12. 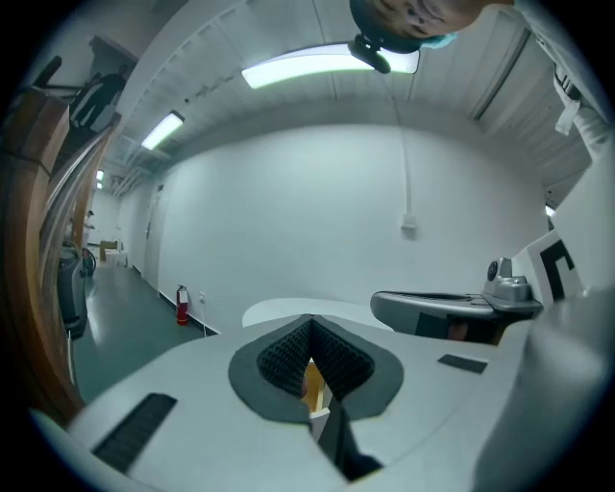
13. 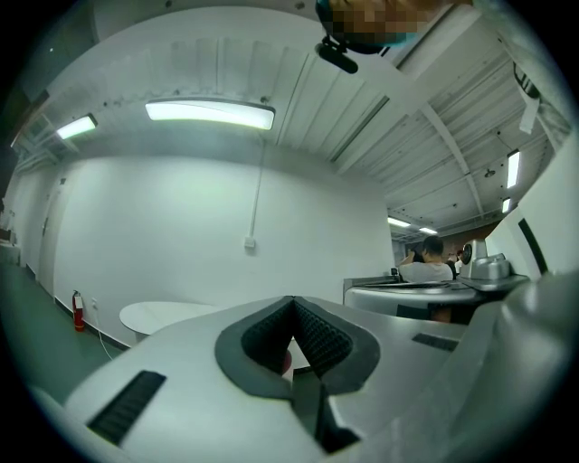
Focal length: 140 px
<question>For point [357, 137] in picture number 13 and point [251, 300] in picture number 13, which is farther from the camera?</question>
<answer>point [357, 137] in picture number 13</answer>
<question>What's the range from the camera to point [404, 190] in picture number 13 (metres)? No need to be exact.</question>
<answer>2.2</answer>
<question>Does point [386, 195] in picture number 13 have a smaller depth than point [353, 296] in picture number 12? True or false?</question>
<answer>False</answer>
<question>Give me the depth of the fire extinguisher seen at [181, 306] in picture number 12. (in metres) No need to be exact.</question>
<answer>1.2</answer>
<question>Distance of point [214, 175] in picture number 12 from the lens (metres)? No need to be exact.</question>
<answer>1.4</answer>
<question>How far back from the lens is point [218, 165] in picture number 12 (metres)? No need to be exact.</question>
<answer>1.4</answer>
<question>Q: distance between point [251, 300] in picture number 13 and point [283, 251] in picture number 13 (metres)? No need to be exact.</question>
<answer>0.5</answer>
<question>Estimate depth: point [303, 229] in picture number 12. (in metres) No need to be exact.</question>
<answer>1.1</answer>
